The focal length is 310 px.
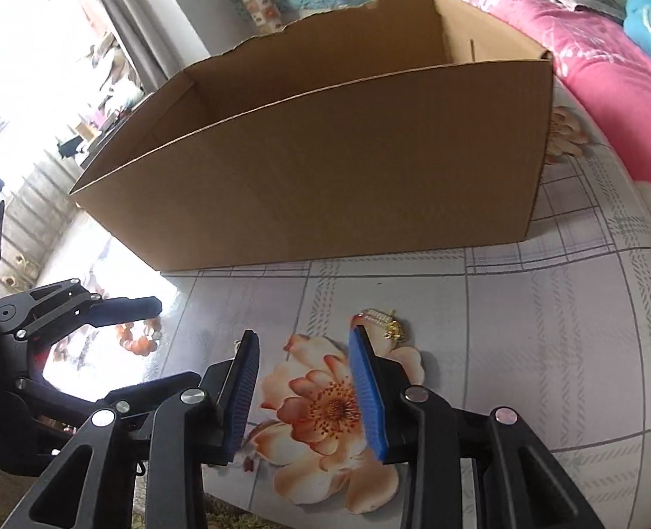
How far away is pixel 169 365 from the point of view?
0.186 meters

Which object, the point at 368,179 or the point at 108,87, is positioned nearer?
the point at 368,179

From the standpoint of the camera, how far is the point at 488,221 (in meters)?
0.146

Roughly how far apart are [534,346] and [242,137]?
0.557ft

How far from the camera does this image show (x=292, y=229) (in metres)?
0.177

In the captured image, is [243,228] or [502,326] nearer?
[502,326]

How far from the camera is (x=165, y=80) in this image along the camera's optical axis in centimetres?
144.4

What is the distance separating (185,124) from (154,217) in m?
0.167

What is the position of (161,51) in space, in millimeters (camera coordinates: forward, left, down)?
(1311, 944, -1280)

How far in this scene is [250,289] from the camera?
7.93 inches

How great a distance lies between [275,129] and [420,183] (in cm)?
7.0

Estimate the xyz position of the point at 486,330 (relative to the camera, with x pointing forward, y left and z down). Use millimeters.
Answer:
(137, -81, 32)

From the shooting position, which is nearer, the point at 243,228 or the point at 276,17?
the point at 243,228

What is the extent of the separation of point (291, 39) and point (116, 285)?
0.315m

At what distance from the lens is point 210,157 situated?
0.138 m

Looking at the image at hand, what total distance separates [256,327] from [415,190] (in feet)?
0.397

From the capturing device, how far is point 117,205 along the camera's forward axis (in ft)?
0.578

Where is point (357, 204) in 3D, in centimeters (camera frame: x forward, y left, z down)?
(15.3, -1.7, -3.0)

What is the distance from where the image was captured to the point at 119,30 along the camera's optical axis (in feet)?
3.543

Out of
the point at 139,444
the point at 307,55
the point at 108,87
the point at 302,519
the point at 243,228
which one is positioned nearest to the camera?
the point at 139,444

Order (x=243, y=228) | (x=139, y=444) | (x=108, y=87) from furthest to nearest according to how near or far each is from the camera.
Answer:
(x=108, y=87)
(x=243, y=228)
(x=139, y=444)

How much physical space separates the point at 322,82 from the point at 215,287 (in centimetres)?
24.7

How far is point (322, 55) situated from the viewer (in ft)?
0.896
